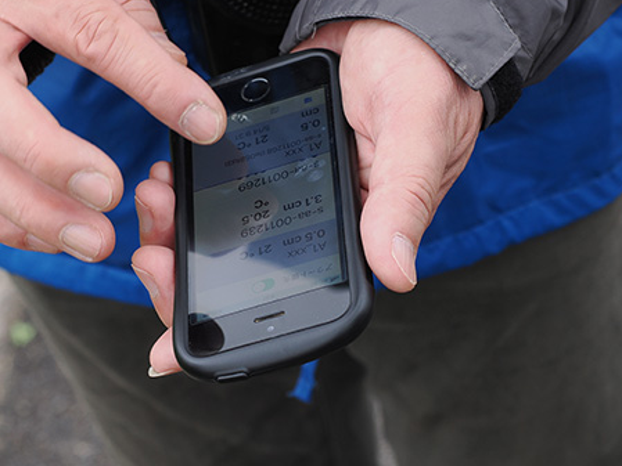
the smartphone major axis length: 12.6 cm
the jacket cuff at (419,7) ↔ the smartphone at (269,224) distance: 10.6 cm
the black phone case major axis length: 11.9 cm
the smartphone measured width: 7.1 cm
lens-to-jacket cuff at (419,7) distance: 46.5 cm
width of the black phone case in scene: 7.1 cm
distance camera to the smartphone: 51.0 cm
